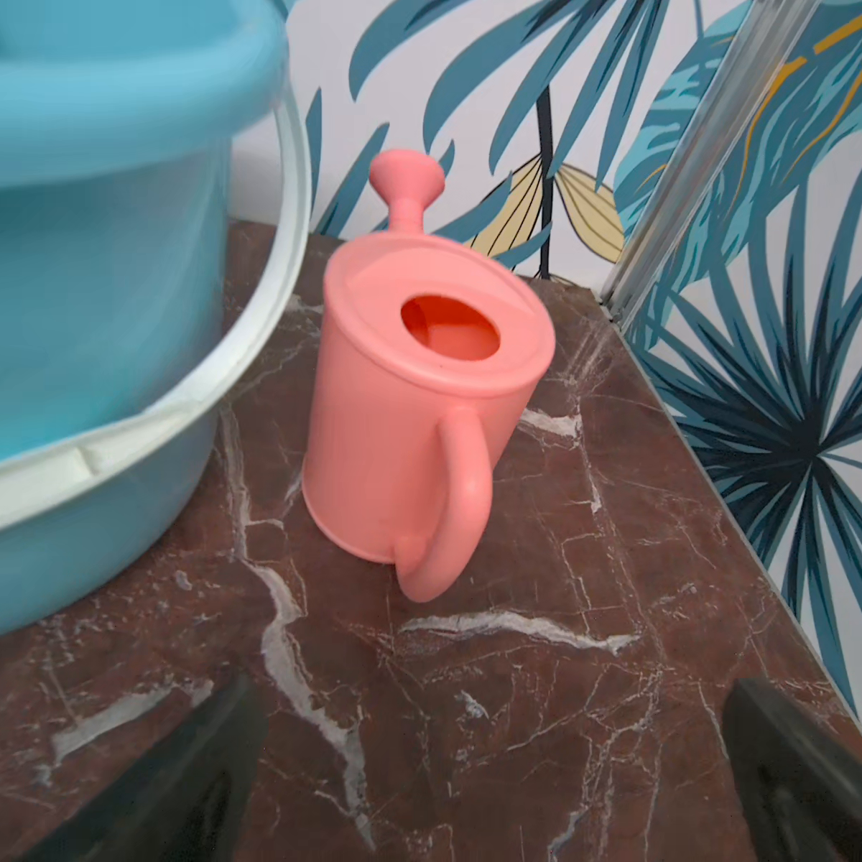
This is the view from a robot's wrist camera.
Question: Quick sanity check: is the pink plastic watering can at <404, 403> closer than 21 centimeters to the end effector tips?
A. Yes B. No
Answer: A

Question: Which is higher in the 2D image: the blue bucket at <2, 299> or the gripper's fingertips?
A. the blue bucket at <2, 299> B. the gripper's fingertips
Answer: A

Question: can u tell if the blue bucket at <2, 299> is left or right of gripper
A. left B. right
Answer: A

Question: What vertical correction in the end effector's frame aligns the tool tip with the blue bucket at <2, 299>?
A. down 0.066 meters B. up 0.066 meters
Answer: B

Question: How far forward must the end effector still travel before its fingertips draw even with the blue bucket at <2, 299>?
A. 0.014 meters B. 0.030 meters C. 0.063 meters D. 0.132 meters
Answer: B

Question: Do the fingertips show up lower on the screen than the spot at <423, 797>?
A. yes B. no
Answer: B

